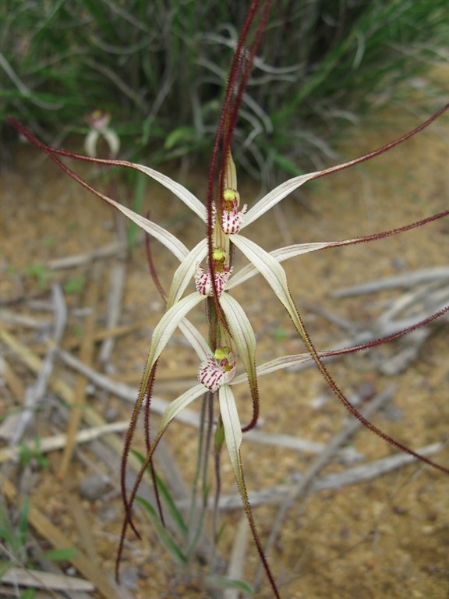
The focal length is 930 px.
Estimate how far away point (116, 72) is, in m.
0.833
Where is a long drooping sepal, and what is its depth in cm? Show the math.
Location: (238, 469)
Opposite edges: (221, 388), (277, 598)
Size in the image = √((277 − 221)² + (598 − 388)²) = 217 px
Physical size ≈ 10.0 cm
Depth = focal length × physical size / size in the image = 930 × 10.0 / 217 = 42.9 cm
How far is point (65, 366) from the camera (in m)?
0.700
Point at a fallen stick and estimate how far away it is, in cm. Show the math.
Location: (328, 480)
Opposite edges: (178, 506), (445, 445)
Size in the image = √((445 − 178)² + (506 − 445)²) = 274 px
Physical size ≈ 18.9 cm
Depth = focal length × physical size / size in the image = 930 × 18.9 / 274 = 64.1 cm
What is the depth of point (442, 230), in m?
0.871
